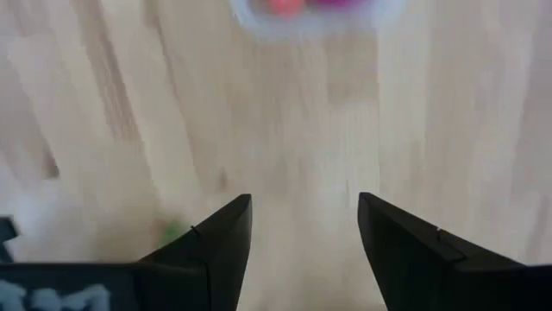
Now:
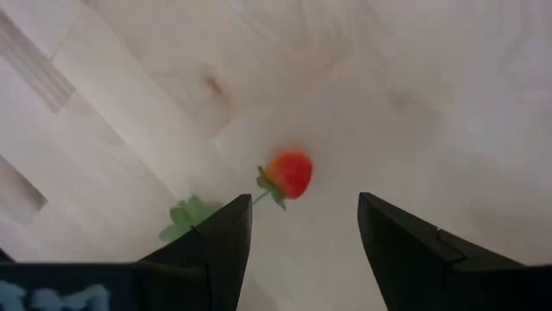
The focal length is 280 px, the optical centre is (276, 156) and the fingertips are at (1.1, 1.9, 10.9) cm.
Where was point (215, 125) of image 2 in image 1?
[212, 191]
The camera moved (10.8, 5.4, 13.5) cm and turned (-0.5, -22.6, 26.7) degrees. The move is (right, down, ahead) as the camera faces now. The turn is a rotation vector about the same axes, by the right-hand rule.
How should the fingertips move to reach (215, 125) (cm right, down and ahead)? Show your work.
In image 1: (212, 191)
Lens distortion: small
With the camera's turn undone = (212, 191) rotated by (0.5, 22.6, -26.7) degrees = (342, 188)
Disparity in x = 342 - 215 = 127 px
Pixels from centre = 342 - 276 = 66 px
Depth = (focal length · move right - pixels from centre · move ahead) / disparity = (280 · 10.8 - 66 · 13.5) / 127 = (3024 - 891) / 127 = 2133 / 127 = 16.8 cm
Right of the camera = (x - centre x) · depth / focal length = (215 - 276) · 16.8 / 280 = -3.7 cm
Down from the camera = (y - centre y) · depth / focal length = (125 - 156) · 16.8 / 280 = -1.9 cm
From the fingertips = (right, down, depth) - fingertips = (-3.7, -1.9, 16.8) - (1.1, 1.9, 10.9) = (-4.8, -3.8, 5.9) cm
Between the fingers? no
